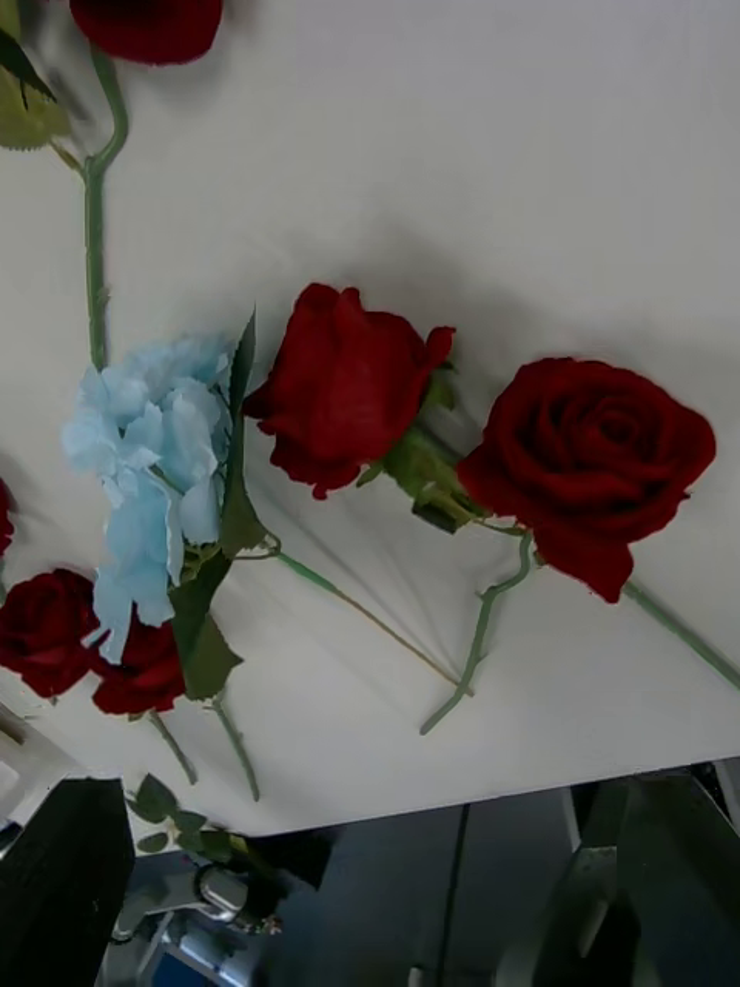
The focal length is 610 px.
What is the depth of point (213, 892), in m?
2.31
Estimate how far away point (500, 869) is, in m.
2.17
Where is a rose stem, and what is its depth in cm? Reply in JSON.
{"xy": [478, 633], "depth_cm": 35.5}
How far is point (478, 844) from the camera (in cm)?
211.3
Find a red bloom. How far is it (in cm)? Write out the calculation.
Position in the image: (586, 460)
Endpoints: (495, 401), (670, 520)
Span in the image = √((670 - 495)² + (520 - 401)²) = 212 px
Actual span ≈ 7.8 cm
Distance from the camera = focal length × actual span / span in the image = 610 × 7.8 / 212 = 22.4 cm
